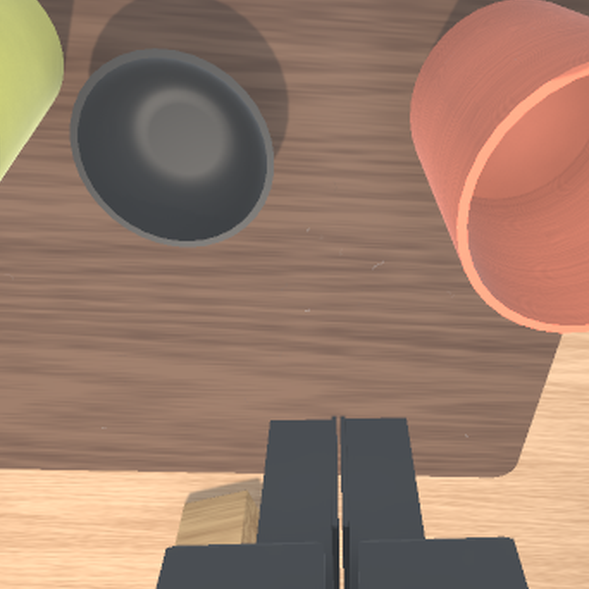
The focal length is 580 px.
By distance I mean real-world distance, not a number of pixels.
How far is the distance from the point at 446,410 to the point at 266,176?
0.628 feet

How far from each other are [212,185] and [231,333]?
3.46 inches

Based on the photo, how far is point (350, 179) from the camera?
27.9cm

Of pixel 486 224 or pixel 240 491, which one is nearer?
pixel 486 224

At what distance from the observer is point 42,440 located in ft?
1.239

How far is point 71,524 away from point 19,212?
241 millimetres

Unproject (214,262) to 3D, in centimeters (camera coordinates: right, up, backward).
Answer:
(-4.0, 1.6, -30.6)

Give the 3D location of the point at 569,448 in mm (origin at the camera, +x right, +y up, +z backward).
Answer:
(184, -103, -368)

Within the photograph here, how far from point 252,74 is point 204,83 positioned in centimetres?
2.1

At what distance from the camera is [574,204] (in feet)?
0.802

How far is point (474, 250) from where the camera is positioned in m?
0.210

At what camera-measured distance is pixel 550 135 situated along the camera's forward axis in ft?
0.849

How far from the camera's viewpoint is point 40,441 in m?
0.379

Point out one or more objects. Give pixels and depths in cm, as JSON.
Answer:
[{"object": "bowl", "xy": [171, 147], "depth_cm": 27.1}]

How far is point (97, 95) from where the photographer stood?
0.244 m

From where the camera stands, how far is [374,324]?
12.66 inches
